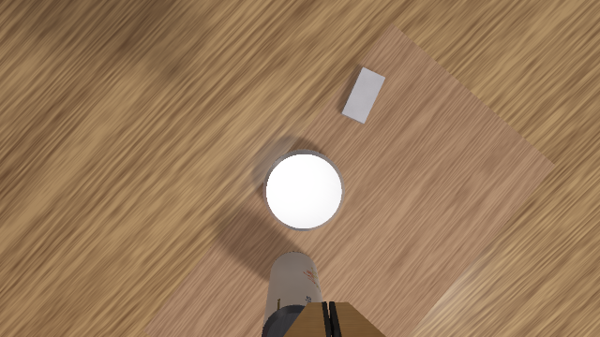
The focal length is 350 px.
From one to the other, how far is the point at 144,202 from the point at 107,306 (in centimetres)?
12.9

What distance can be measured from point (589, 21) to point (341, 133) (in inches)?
11.71

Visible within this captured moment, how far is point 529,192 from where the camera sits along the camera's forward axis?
0.404 metres

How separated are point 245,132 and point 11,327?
34.8cm

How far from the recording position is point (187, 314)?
407 millimetres

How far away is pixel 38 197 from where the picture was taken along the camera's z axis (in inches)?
15.33

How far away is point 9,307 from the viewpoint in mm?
400

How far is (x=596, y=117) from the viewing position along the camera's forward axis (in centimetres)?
39.8

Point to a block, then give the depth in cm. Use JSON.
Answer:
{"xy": [362, 95], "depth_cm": 37.5}

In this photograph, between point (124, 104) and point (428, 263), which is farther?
point (428, 263)

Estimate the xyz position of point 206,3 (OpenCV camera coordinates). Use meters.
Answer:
(-0.099, -0.175, 0.374)

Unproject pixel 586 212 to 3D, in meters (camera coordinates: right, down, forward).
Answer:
(0.331, 0.050, 0.408)

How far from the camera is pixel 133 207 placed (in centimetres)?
39.3

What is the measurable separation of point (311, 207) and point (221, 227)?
10.9 cm

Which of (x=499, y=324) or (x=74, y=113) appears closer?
(x=74, y=113)

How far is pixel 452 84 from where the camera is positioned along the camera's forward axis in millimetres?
390

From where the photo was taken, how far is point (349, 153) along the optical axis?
0.394m

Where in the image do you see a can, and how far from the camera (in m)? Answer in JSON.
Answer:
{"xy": [290, 292], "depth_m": 0.296}
